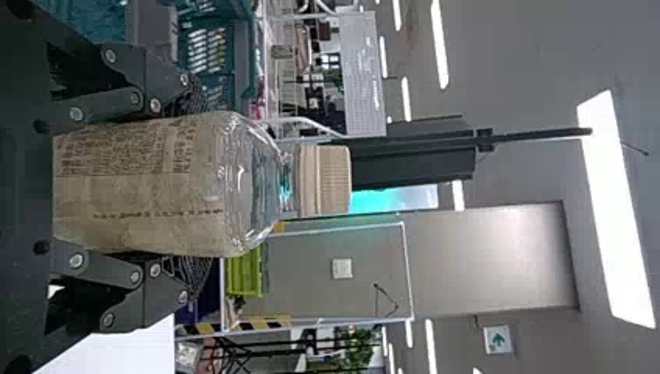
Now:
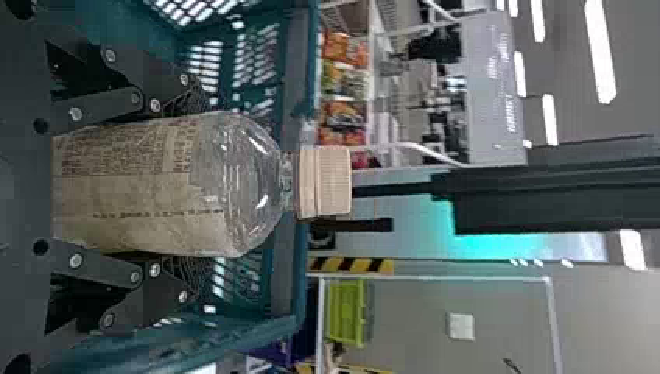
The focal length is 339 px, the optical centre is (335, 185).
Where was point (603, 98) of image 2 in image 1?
[441, 84]
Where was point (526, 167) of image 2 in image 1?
[387, 138]
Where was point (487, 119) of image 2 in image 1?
[359, 99]
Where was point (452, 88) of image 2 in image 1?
[325, 64]
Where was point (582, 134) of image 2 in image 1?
[428, 111]
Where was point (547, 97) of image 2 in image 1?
[404, 79]
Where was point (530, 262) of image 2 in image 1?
[390, 213]
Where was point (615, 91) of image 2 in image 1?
[448, 79]
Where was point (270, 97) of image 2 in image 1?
[222, 84]
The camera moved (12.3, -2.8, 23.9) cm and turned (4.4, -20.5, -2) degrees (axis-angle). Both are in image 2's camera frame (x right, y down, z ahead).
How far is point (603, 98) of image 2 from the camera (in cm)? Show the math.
Same point in image 1: (441, 84)
Lens distortion: small
Corrected for the turn = (441, 84) rotated by (-4.4, 20.5, 2) degrees = (598, 101)
Shift in x = 598 - 603 = -5 px, too small to triangulate
Depth by eye ~ 364.2 cm
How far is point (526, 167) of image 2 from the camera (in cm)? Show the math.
Same point in image 1: (387, 138)
Lens distortion: small
Corrected for the turn = (387, 138) rotated by (-4.4, 20.5, 2) degrees = (525, 165)
Shift in y = 165 - 167 = -2 px, too small to triangulate
Depth by eye ~ 123.8 cm
